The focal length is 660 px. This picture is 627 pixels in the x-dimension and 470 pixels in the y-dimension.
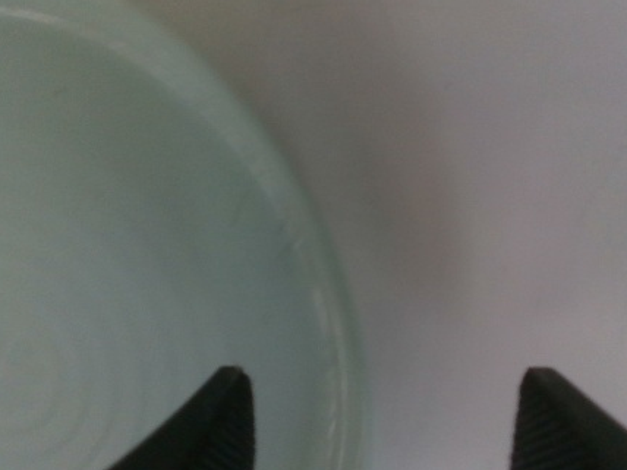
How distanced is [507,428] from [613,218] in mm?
54

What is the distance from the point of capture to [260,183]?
154 mm

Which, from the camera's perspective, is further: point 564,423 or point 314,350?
point 314,350

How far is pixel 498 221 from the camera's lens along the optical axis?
14.3 cm

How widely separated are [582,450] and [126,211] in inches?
4.59

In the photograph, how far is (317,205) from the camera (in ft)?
0.498

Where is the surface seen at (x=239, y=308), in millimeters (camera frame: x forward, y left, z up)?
(160, 18, -18)

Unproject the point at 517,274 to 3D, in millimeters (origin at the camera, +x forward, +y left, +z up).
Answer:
(144, -45, -9)

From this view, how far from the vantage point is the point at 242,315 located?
0.526ft

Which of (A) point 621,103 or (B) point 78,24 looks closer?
(A) point 621,103

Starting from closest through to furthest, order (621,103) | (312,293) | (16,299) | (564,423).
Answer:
1. (564,423)
2. (621,103)
3. (312,293)
4. (16,299)

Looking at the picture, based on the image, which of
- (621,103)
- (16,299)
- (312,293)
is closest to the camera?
(621,103)

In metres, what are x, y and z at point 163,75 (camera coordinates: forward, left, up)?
(0.154, 0.034, 0.036)

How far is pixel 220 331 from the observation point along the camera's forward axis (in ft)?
0.530

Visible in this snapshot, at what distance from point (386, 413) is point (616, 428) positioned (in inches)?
2.89

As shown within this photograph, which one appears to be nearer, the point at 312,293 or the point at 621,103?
the point at 621,103

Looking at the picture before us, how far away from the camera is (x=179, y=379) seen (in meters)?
0.167

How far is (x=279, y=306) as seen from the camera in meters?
0.158

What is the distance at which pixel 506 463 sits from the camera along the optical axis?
154 mm

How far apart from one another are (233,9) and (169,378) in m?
0.089

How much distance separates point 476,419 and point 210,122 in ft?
0.304

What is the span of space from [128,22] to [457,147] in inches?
3.12

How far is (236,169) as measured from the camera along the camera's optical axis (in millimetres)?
155
